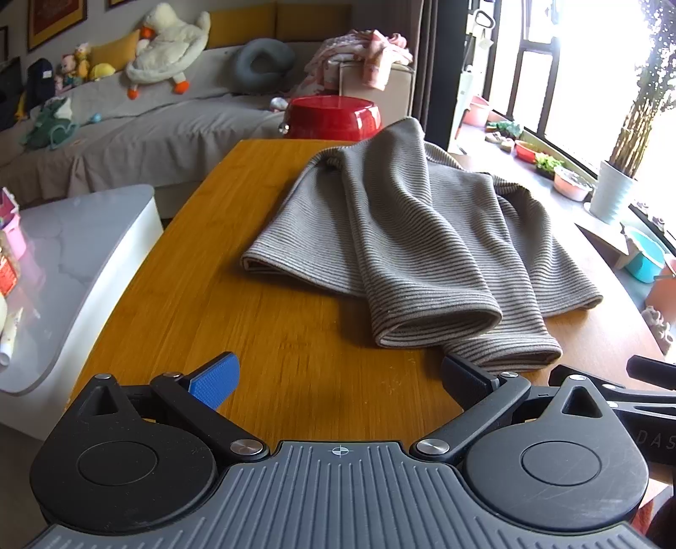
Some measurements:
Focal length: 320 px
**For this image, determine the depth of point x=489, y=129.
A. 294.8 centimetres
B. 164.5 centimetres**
A

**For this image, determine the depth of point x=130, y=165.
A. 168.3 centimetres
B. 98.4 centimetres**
B

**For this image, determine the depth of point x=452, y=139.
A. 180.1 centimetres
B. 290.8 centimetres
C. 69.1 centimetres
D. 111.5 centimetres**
A

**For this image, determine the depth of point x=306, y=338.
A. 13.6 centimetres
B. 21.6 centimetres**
B

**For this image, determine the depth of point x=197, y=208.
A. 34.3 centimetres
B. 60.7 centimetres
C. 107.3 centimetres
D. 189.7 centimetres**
A

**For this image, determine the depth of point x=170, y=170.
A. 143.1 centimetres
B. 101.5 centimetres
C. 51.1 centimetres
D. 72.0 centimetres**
B

